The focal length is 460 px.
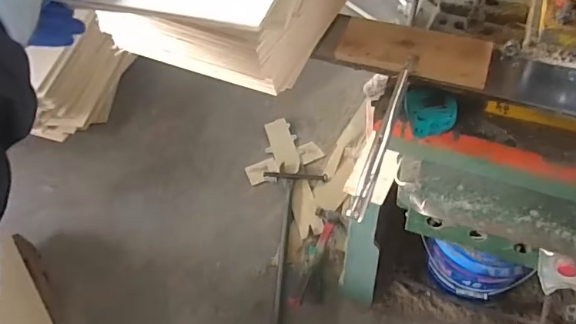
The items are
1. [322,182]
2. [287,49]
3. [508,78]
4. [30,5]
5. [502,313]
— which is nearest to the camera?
[30,5]

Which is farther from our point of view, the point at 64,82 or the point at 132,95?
the point at 132,95

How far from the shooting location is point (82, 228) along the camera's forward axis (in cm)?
162.1

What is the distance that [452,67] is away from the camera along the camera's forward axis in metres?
0.583

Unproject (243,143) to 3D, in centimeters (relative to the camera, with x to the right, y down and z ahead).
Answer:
(-15.3, -6.9, 172.2)

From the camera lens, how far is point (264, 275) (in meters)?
1.411

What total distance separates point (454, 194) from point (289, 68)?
0.309 m

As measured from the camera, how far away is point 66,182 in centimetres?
174.9

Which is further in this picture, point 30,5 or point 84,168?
point 84,168

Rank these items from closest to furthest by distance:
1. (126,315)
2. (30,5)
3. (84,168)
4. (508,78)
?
(30,5)
(508,78)
(126,315)
(84,168)

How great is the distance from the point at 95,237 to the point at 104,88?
52.8 cm

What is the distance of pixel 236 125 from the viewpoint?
5.744 feet

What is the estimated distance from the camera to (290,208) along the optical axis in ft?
5.064

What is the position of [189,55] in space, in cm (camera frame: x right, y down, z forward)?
(-12.0, -13.3, 59.5)

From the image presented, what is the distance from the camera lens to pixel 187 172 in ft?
5.553

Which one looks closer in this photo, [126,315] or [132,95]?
[126,315]

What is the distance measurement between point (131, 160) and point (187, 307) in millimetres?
635

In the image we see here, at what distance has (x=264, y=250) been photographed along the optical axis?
1.473m

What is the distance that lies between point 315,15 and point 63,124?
4.456ft

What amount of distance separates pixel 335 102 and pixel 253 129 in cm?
34.4

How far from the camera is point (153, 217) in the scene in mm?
1604

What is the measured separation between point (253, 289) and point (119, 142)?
804 mm

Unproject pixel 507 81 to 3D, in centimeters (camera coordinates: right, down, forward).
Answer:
(33.5, -12.2, 67.1)
